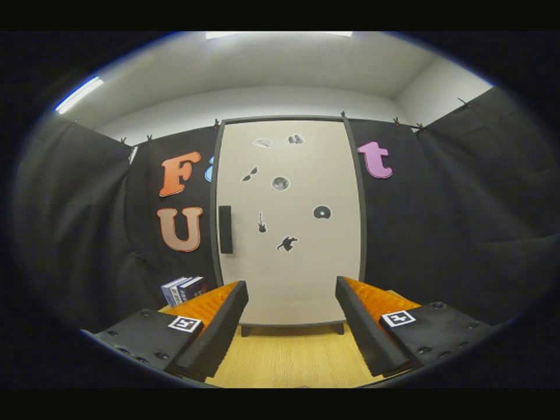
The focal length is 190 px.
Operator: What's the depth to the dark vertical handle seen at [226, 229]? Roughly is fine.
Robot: Somewhere near 50 centimetres.
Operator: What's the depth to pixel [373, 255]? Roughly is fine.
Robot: Somewhere near 101 centimetres.
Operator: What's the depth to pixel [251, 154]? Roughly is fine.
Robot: Somewhere near 53 centimetres.
